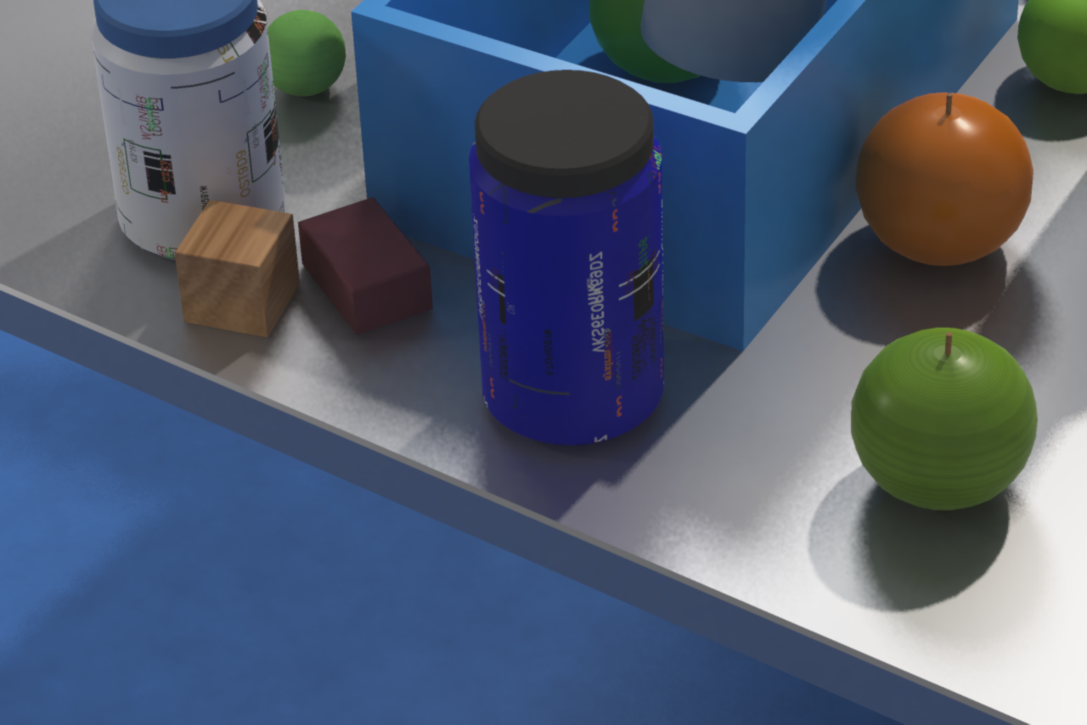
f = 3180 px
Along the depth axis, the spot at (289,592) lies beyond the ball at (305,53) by 3 feet.
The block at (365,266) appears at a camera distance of 5 feet.
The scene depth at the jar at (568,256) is 4 feet.
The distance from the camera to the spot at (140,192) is 5 feet.
